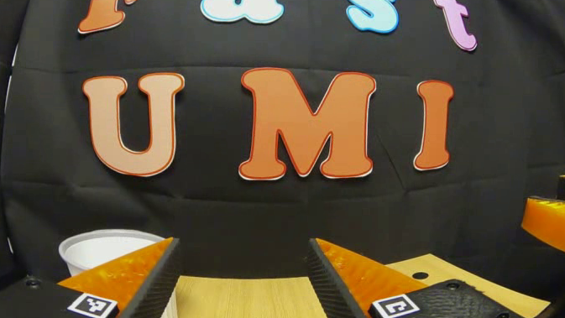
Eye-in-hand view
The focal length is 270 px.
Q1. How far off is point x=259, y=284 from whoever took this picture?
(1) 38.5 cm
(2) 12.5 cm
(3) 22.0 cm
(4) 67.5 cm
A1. 4

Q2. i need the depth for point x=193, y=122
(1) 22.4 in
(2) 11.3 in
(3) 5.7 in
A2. 1

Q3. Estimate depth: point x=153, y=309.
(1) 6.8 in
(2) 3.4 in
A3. 2

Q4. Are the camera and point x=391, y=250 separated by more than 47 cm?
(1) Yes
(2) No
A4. 1

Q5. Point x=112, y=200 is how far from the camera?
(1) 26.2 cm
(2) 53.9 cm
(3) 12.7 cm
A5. 2

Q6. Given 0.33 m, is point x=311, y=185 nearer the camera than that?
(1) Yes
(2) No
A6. 2

